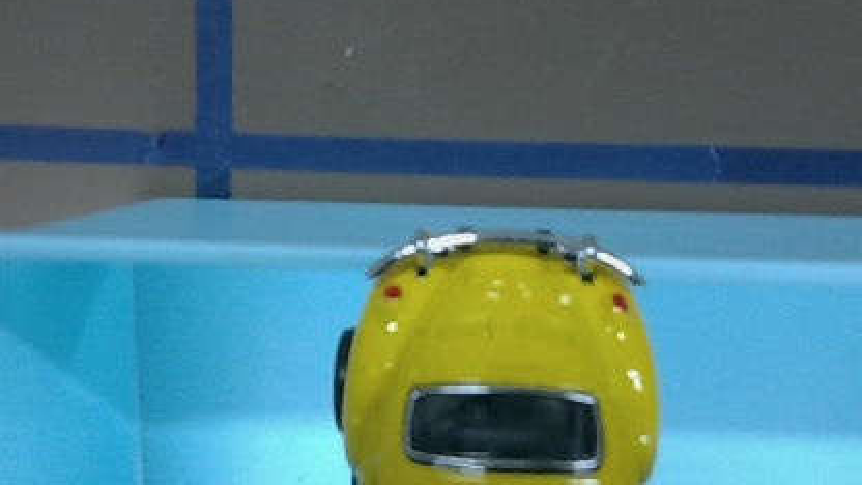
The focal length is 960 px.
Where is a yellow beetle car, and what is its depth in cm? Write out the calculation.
Pixel: (500, 392)
Endpoints: (355, 481), (643, 481)
Size in the image = 643 - 355 = 288 px
True size ≈ 4.2 cm
Depth = focal length * true size / size in the image = 960 * 4.2 / 288 = 14.0 cm
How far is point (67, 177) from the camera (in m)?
0.27
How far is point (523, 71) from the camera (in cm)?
25.8
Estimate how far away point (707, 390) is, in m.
0.27
